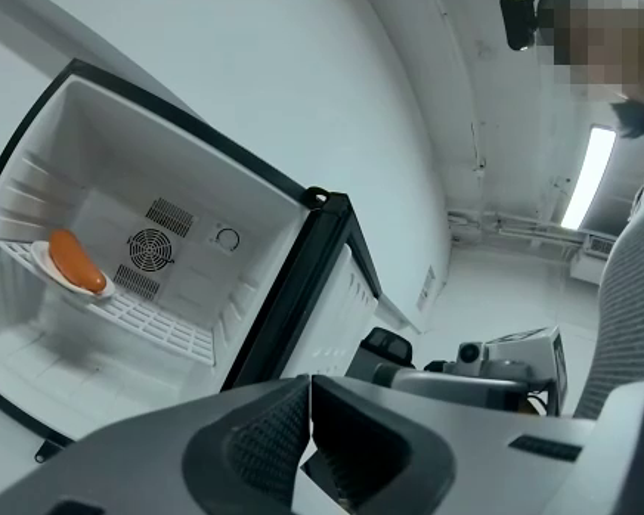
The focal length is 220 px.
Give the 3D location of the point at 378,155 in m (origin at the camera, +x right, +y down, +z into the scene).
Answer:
(0.346, -0.612, 1.267)

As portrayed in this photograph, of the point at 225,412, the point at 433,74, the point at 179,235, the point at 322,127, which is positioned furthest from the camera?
the point at 433,74

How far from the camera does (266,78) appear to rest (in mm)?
712

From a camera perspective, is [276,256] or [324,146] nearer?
[276,256]

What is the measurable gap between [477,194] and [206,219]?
2.563m

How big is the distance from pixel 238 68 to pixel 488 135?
193.0 cm

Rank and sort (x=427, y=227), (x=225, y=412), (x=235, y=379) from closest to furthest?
1. (x=225, y=412)
2. (x=235, y=379)
3. (x=427, y=227)

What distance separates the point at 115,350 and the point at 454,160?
99.63 inches

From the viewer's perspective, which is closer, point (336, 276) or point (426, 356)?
point (336, 276)

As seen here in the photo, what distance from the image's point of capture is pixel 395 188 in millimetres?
1442

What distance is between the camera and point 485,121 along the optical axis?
143.8 cm

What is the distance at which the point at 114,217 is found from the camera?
1.041ft

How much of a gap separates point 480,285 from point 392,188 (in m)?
1.945

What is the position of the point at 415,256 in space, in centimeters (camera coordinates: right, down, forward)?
(79.9, -1.5, 183.8)

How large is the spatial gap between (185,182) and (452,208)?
2735mm

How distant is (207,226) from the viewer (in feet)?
1.322

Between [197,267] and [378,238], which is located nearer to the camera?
[197,267]

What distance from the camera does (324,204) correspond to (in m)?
0.263

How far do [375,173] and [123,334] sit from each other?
134.1 centimetres

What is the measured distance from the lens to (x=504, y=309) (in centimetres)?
214.7

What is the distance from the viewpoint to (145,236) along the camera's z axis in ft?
1.139

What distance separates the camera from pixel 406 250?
5.545 feet

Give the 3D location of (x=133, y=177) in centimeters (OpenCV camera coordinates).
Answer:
(-35.8, -15.8, 33.3)
